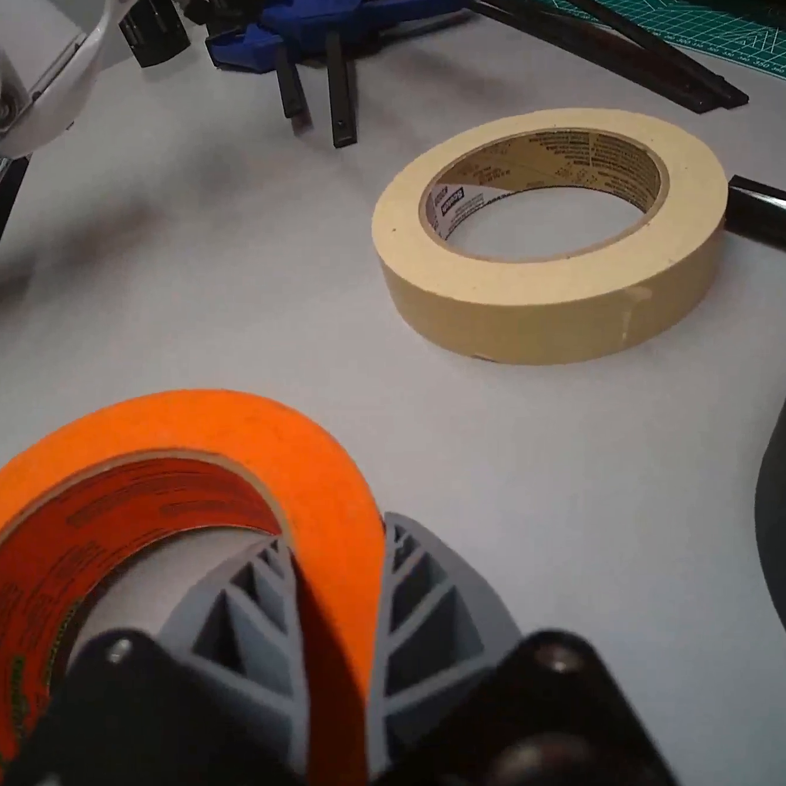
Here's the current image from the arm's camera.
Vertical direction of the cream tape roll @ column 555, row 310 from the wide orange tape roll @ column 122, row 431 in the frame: up
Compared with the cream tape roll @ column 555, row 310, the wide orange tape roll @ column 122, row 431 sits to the left in the photo.
